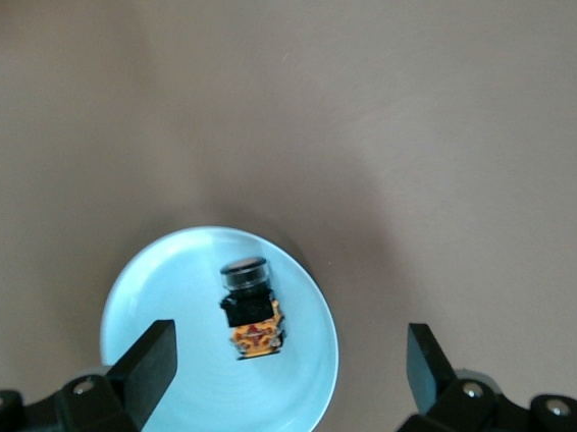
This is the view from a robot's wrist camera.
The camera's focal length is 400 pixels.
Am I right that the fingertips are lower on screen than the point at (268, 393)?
no
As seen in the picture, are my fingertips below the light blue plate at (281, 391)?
no
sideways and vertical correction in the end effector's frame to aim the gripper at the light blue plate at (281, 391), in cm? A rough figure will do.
2 cm to the left / 11 cm down
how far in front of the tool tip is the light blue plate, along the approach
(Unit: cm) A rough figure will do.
13 cm
